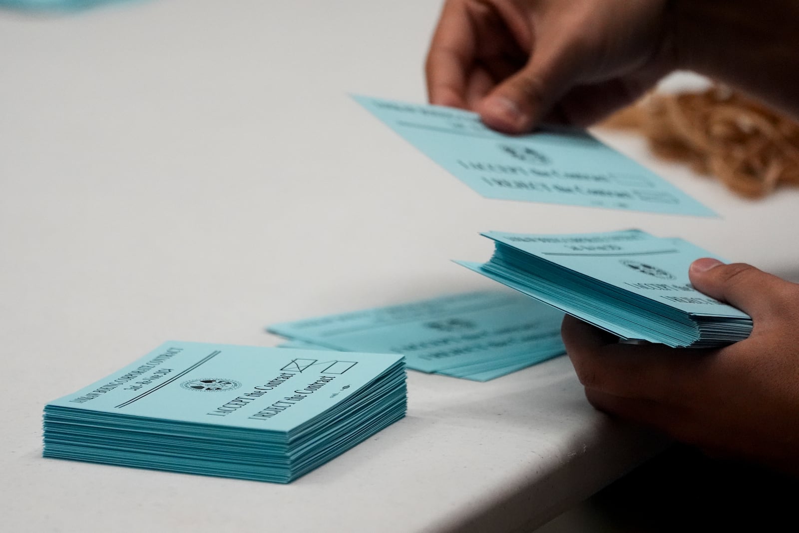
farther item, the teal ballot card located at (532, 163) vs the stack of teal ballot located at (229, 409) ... teal ballot card
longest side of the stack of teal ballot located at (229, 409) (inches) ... 5.2
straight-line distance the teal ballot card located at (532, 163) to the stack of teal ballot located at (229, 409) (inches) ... 8.8
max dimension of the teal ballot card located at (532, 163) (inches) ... 7.2
